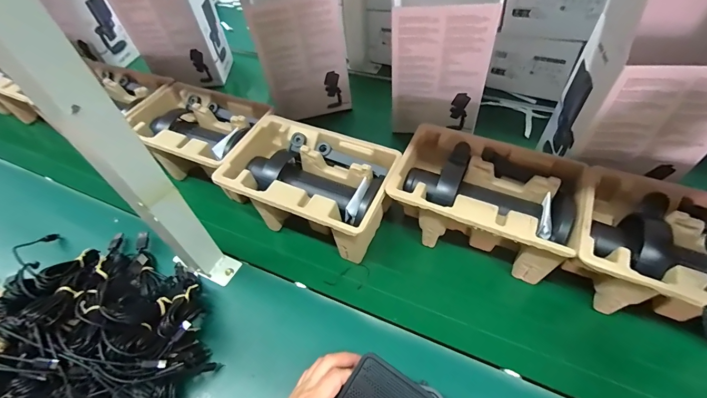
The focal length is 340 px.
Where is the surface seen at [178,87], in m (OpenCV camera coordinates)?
(-0.307, -0.196, 0.601)

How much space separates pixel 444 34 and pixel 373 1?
284mm

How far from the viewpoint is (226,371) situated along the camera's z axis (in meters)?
0.41

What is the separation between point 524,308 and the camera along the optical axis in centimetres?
46.1

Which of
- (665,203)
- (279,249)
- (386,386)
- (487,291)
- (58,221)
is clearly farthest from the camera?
(58,221)

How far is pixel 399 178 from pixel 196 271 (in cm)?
31.2

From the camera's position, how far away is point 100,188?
0.98 m

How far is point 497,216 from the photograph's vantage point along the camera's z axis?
0.40 meters

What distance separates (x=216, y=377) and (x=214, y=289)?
11.1cm

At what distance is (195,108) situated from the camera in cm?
57.4

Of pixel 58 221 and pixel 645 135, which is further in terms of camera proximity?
pixel 58 221

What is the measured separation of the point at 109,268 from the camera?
45.5cm

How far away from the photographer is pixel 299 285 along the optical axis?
1.578 ft

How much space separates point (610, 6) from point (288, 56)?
1.480ft

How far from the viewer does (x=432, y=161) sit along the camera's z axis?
19.77 inches

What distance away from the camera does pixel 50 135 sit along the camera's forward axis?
0.83 meters

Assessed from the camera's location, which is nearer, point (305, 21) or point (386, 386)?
point (386, 386)

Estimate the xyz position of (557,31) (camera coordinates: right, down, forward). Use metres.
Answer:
(0.341, -0.279, 0.567)

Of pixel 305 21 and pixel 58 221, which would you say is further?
pixel 58 221

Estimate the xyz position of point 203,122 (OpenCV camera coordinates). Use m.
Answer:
(-0.255, -0.131, 0.585)

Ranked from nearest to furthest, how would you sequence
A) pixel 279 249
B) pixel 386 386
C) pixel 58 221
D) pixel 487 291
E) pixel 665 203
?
1. pixel 386 386
2. pixel 665 203
3. pixel 487 291
4. pixel 279 249
5. pixel 58 221

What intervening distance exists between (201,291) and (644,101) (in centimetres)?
58.7

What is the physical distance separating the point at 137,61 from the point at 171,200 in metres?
0.71
